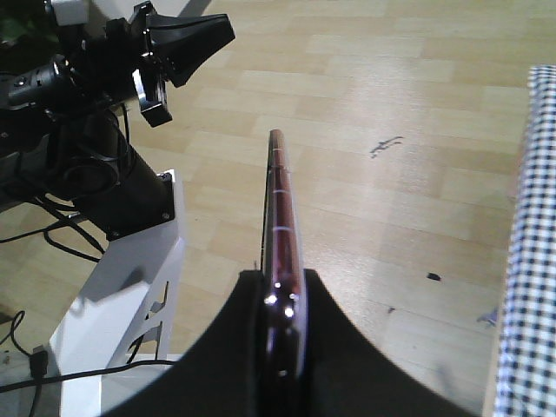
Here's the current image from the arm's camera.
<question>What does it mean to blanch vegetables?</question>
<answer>Boil briefly, then chill in ice water</answer>
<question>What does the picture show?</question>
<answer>A view down past a dark, glossy gripper part to a pale wooden floor, with black robotic parts and cables on the left and a patterned surface on the right.</answer>
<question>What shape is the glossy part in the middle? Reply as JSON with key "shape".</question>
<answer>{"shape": "long and narrow, tapering at the top"}</answer>
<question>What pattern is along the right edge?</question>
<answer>Small dark and white checks</answer>
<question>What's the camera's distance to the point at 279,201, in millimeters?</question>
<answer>139 millimeters</answer>
